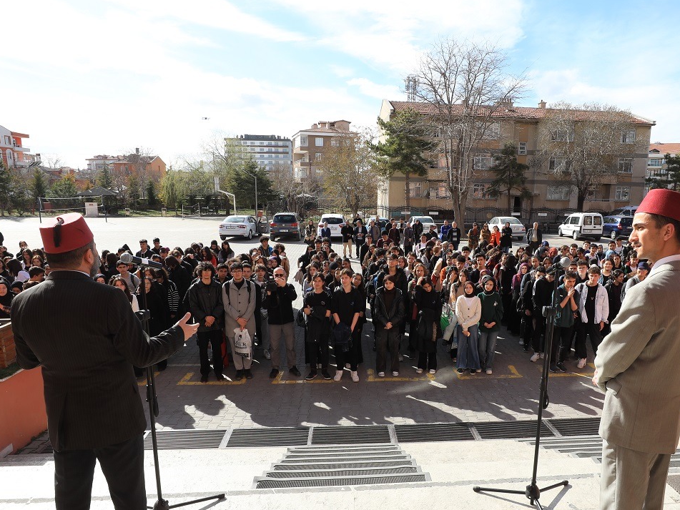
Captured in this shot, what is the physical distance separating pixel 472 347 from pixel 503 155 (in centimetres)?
3727

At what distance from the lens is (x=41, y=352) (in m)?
2.79

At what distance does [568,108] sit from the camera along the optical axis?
4235 cm

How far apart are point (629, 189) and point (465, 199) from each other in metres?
19.8

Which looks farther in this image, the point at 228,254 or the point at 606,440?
the point at 228,254

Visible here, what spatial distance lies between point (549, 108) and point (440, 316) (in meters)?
41.0

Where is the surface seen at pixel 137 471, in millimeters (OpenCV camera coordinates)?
(-1096, 1188, 2891)

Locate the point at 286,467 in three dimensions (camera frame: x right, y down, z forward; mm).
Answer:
(-507, 2068, 4981)

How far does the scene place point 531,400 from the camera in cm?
749

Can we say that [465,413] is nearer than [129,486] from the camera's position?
No

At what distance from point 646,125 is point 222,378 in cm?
4600

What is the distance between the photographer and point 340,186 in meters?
46.8

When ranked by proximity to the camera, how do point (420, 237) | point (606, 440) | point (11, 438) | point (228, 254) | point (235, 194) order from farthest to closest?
point (235, 194), point (420, 237), point (228, 254), point (11, 438), point (606, 440)

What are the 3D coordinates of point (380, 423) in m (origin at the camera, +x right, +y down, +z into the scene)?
(0.56, 2.29, 6.86)

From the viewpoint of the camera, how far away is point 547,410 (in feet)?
23.3

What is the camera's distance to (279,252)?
41.1 ft

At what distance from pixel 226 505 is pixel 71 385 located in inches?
58.9

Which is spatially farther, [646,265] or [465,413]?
[646,265]

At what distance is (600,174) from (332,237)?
26.1m

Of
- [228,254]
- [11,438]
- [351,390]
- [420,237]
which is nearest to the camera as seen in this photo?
[11,438]

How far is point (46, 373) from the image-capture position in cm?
286

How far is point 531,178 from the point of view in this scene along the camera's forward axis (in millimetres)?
44239

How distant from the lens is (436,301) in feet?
28.8
